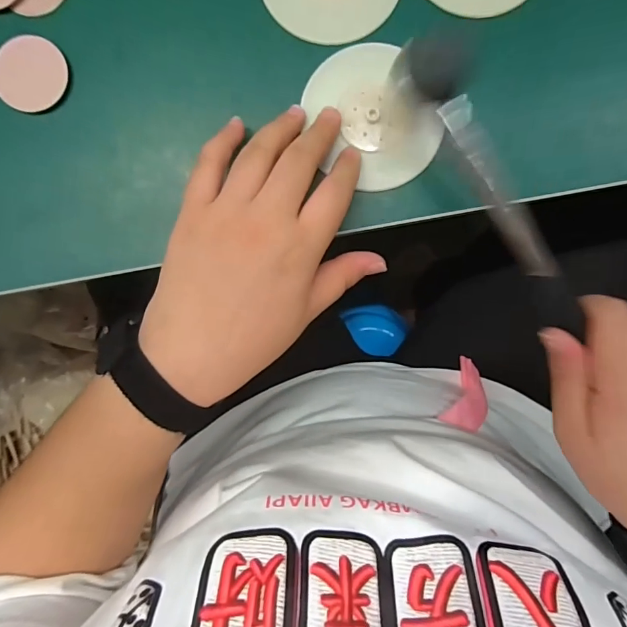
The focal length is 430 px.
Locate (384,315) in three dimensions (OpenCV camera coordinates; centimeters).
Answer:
(9.6, 0.0, 58.1)

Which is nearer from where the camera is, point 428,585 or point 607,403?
point 428,585

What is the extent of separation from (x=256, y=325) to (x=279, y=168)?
8.3 centimetres

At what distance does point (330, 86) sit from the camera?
0.252 meters

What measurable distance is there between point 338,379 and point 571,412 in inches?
7.32

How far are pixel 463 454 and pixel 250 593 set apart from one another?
15.8cm

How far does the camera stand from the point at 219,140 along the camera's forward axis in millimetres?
235

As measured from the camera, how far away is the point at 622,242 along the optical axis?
1.488 feet

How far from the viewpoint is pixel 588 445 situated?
0.236m

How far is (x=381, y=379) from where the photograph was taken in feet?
1.238

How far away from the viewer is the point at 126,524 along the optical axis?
0.279 m

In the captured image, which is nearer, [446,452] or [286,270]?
[286,270]

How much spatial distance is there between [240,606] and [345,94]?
0.872ft

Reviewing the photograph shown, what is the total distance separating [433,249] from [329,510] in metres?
0.568

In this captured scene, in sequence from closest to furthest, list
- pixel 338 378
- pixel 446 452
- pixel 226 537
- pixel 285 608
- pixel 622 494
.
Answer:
pixel 285 608, pixel 226 537, pixel 622 494, pixel 446 452, pixel 338 378

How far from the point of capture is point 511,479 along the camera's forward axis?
0.273 metres

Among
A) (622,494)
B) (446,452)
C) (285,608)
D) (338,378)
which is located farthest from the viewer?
(338,378)

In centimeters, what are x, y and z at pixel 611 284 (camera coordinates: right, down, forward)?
(32.8, -3.3, 46.5)

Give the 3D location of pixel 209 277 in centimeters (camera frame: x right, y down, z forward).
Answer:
(-5.1, -1.8, 21.3)

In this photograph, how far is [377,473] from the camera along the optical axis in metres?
0.262

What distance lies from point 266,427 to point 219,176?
0.216 meters

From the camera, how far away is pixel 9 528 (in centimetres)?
26.6

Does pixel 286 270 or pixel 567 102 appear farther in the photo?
pixel 567 102
